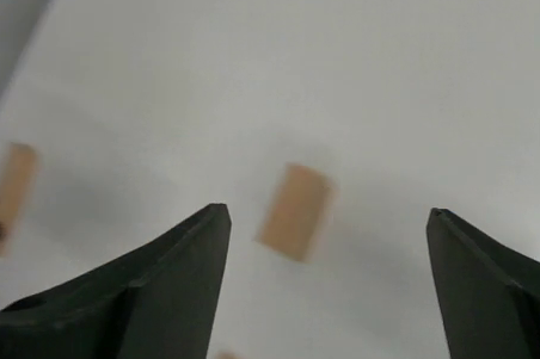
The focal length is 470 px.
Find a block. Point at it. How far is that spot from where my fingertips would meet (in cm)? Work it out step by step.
Where the fingertips would meet: pixel (323, 220), depth ~ 14.9 cm
Block: pixel (304, 193), depth ~ 44.7 cm
Ahead = object depth - fingertip depth = 44.7 - 14.9 = 29.8 cm
Right of the fingertips ~ -2.4 cm
Down from the fingertips ~ 1.8 cm
Straight-line distance = sqrt(ahead**2 + right**2 + down**2) = sqrt(29.8**2 + (-2.4)**2 + 1.8**2) = 30.0 cm
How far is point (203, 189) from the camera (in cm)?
49.9
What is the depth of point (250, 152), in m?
0.490
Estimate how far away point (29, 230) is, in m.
0.570
